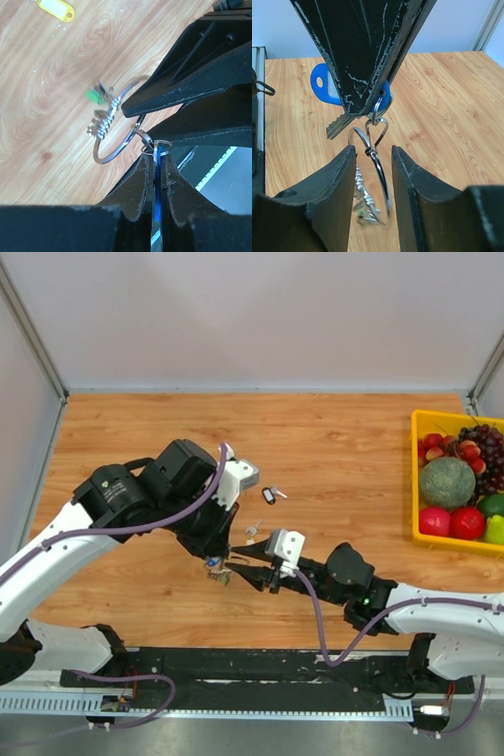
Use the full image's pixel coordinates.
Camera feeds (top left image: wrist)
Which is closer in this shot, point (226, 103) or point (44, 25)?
point (226, 103)

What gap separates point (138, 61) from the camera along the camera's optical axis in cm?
37.9

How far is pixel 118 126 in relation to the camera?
0.40m

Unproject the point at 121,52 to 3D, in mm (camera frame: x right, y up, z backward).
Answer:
(-6, 106, -372)

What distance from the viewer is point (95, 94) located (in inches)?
15.11

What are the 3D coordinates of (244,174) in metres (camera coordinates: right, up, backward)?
(0.222, -0.091, -0.456)

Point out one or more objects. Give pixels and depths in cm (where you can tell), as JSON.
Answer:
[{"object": "keyring", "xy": [108, 161]}, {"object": "small split ring", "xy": [157, 145]}, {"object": "green tag", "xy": [94, 95], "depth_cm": 38.4}, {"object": "yellow-tagged key", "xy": [54, 5], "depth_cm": 34.0}]

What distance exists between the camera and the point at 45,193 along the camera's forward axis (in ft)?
1.37

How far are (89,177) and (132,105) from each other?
28.3 cm

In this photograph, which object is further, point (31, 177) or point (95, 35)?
point (31, 177)

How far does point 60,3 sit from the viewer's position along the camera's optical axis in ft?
1.11

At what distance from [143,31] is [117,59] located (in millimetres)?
55

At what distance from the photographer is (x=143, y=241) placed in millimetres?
49

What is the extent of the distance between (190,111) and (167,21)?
23.7cm

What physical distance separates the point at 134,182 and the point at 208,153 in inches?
14.30

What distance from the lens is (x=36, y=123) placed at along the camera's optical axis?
0.39 m

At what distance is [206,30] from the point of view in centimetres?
15.1

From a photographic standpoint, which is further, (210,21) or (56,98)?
(56,98)
